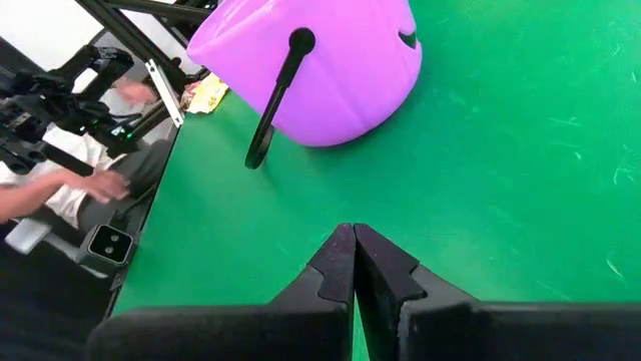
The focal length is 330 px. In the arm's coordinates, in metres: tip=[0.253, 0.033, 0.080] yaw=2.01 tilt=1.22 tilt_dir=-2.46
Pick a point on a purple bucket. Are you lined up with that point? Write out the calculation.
Purple bucket: pixel (357, 74)
Where the gripper would land, going straight down: (448, 326)
Offset right in the picture ~ -0.002 m
Offset up in the picture ~ 0.155 m
Picture right, in the arm's axes = (cos(yaw), sin(yaw)) = (cos(2.01), sin(2.01)) = (-0.425, 0.905)
Picture up, in the arm's axes = (-sin(yaw), cos(yaw)) = (-0.905, -0.425)
Move = offset right * picture right + offset up * picture up = -0.002 * (-0.425, 0.905) + 0.155 * (-0.905, -0.425) = (-0.139, -0.068) m
New position = tip + move = (0.253, 0.033) + (-0.139, -0.068) = (0.114, -0.035) m
Length of the move = sqrt((-0.139)**2 + (-0.068)**2) = 0.155 m
Lined up (within 0.02 m)? 0.155 >= 0.02, so no
